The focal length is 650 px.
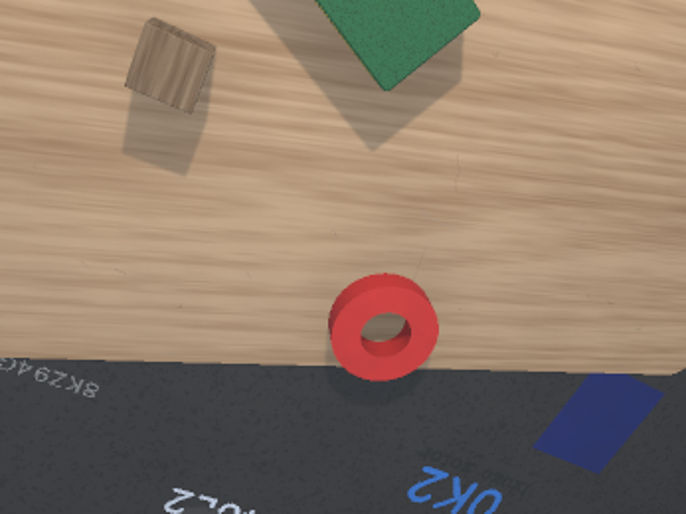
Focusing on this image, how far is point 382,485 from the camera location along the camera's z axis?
18.84 inches

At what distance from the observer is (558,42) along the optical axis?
360mm

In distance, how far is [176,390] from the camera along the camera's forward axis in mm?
426

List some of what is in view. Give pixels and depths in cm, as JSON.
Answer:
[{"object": "cube", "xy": [171, 64], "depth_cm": 31.9}]

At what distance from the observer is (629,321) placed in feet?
1.46

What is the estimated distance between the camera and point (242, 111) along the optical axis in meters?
0.36

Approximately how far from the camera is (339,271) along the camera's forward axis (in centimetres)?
40.4

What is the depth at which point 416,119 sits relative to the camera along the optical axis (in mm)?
371

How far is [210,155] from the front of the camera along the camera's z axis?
368mm
